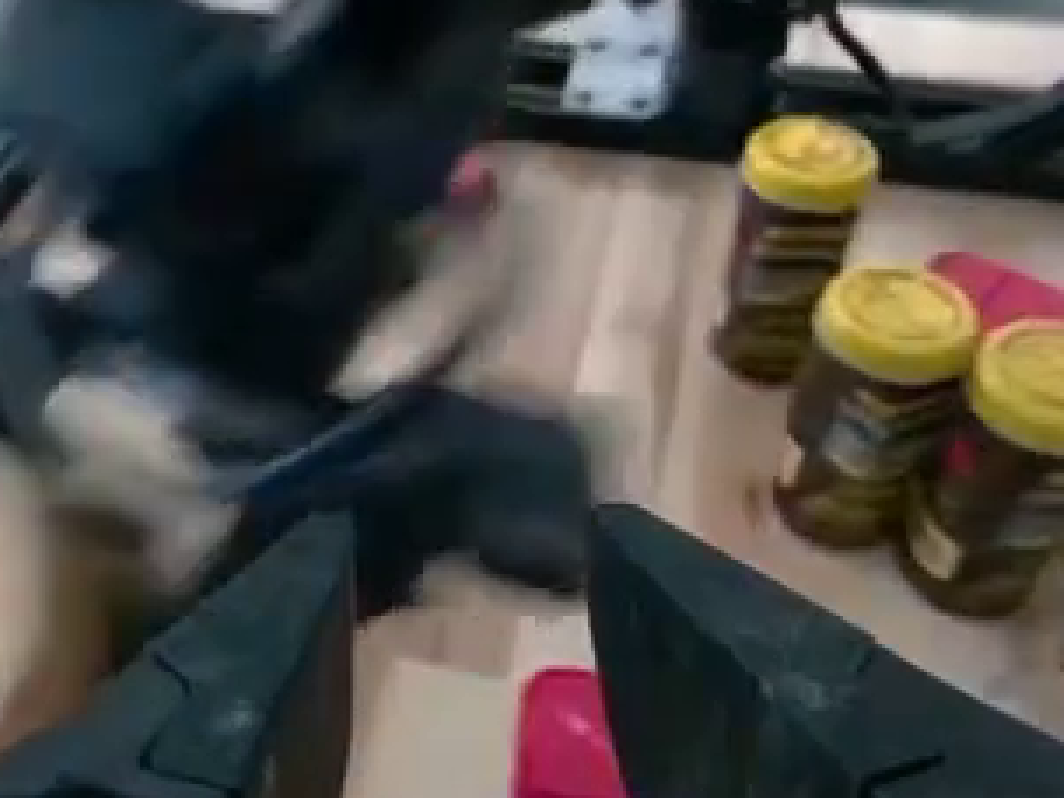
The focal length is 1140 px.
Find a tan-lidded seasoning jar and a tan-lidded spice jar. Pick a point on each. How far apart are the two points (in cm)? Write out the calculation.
Tan-lidded seasoning jar: pixel (1055, 386), depth ~ 34.5 cm
Tan-lidded spice jar: pixel (894, 320), depth ~ 37.0 cm
Offset across the image ~ 4.4 cm
Depth offset = 37.0 - 34.5 = 2.5 cm
Distance = sqrt(offset across the image**2 + depth offset**2) = sqrt(4.4**2 + 2.5**2) = 5.1 cm
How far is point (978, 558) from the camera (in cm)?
39.0
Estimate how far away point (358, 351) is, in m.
0.235
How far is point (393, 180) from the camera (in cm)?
23.3
